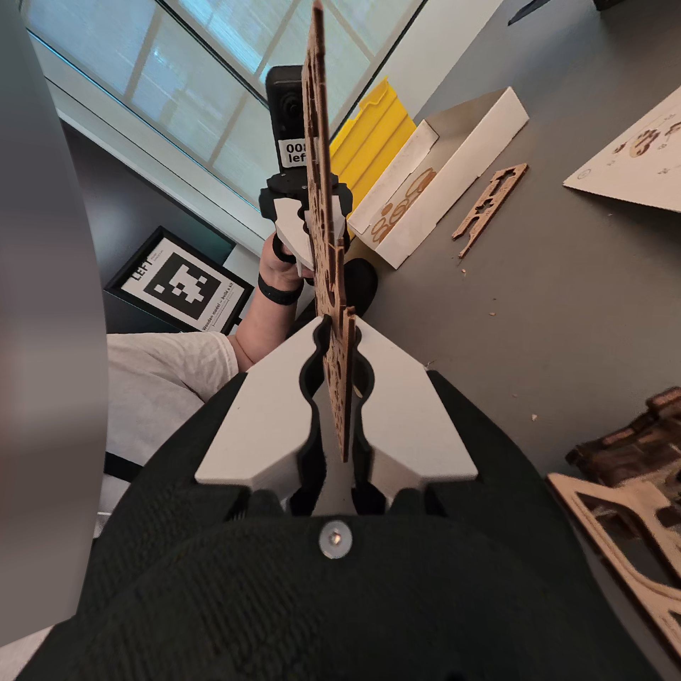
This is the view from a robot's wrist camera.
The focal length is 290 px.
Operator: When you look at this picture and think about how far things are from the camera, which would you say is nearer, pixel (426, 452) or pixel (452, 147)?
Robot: pixel (426, 452)
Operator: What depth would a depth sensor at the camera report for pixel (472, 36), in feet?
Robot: around 6.9 ft
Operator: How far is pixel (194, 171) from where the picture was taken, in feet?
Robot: around 8.0 ft
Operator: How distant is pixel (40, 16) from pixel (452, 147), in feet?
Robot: around 11.0 ft
